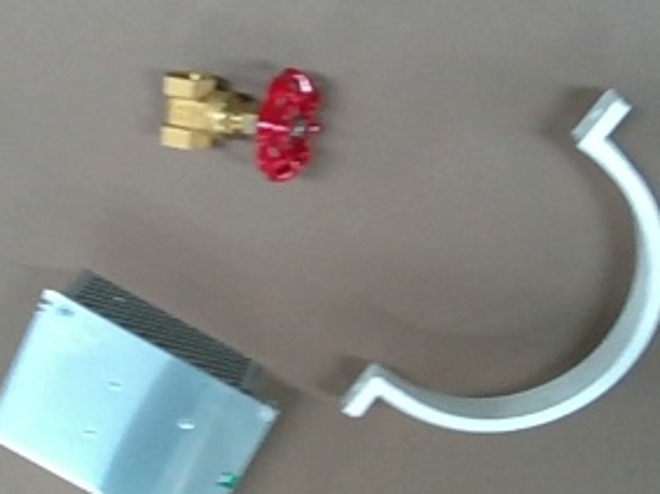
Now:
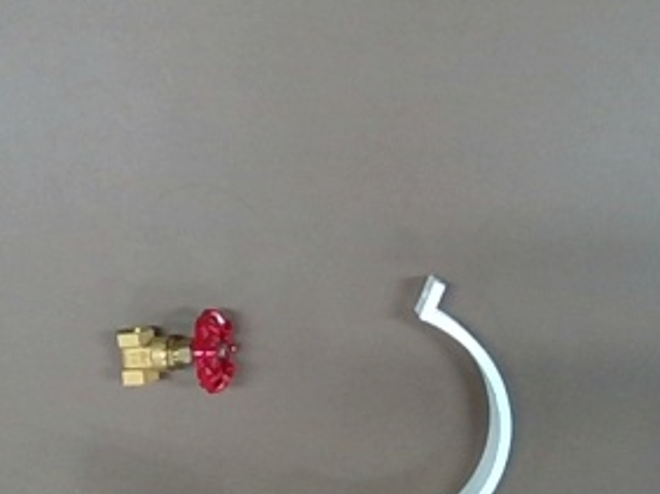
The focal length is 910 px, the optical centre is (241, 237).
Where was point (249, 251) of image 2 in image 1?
[366, 0]
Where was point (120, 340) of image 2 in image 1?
[168, 85]
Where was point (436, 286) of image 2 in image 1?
[615, 107]
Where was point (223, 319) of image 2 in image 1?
[309, 87]
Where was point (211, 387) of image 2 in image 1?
[274, 173]
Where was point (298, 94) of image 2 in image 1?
out of view
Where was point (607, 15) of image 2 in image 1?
out of view
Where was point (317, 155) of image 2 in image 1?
out of view
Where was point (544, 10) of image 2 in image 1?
out of view
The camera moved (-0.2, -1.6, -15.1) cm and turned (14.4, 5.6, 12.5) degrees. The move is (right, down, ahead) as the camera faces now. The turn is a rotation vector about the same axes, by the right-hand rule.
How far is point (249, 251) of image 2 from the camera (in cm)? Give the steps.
In image 1: (366, 0)
Lens distortion: small
Without the rotation = (366, 0) rotated by (-14.4, -5.6, -12.5) degrees = (246, 222)
Shift in y = 222 − 251 = -29 px
Pixels from centre = 222 − 237 = -15 px
Depth = (focal length × move down − pixels from centre × move ahead) / shift = (910 × (-1.6) − (-15) × (-15.1)) / (-29) = (-1456 − 226.5) / (-29) = -1682.5 / (-29) = 58.0 cm
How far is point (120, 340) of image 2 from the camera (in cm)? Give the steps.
In image 1: (168, 85)
Lens distortion: small
Without the rotation = (168, 85) rotated by (-14.4, -5.6, -12.5) degrees = (72, 342)
Shift in x = 72 − 120 = -48 px
Pixels from centre = 72 − 241 = -169 px
Depth = (focal length × move right − pixels from centre × move ahead) / shift = (910 × (-0.2) − (-169) × (-15.1)) / (-48) = (-182 − 2551.9) / (-48) = -2733.9 / (-48) = 57.0 cm
